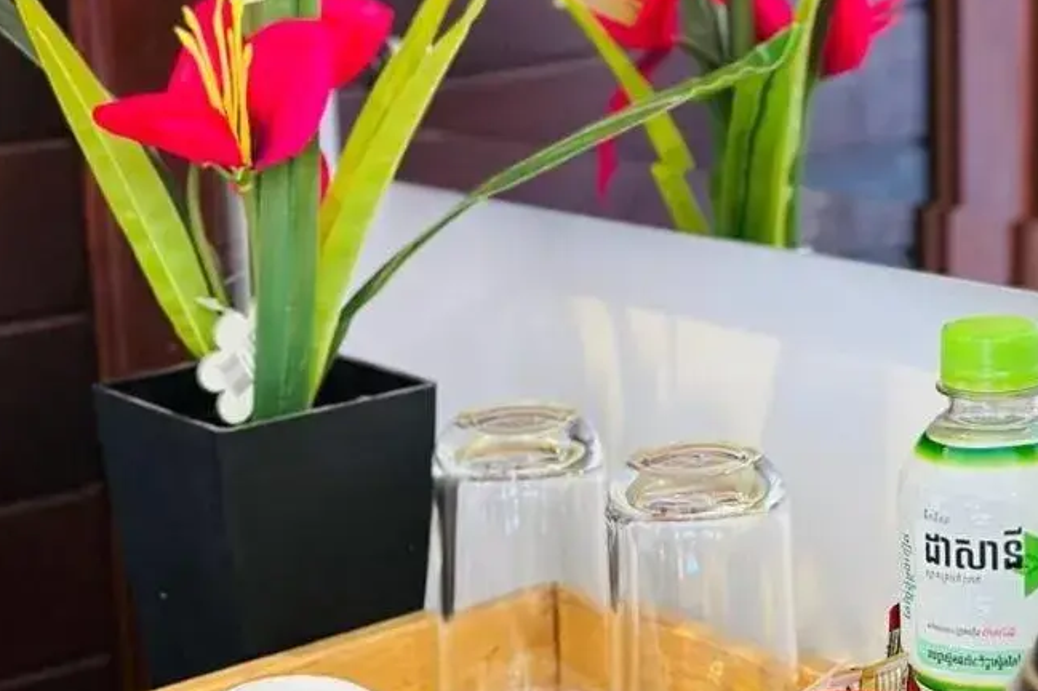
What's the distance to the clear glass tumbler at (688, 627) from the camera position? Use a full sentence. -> The estimated depth of the clear glass tumbler at (688, 627) from the camera is 1.30m.
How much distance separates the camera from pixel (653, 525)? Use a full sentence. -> From where the picture was taken, pixel (653, 525) is about 1.28m away.
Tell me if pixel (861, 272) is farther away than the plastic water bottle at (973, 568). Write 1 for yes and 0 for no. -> 1
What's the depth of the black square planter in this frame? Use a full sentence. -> The camera sees the black square planter at a depth of 1.32m.
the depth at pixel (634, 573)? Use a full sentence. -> Pixel (634, 573) is at a depth of 1.29m.
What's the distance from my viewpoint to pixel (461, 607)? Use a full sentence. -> The image puts pixel (461, 607) at a depth of 1.34m.
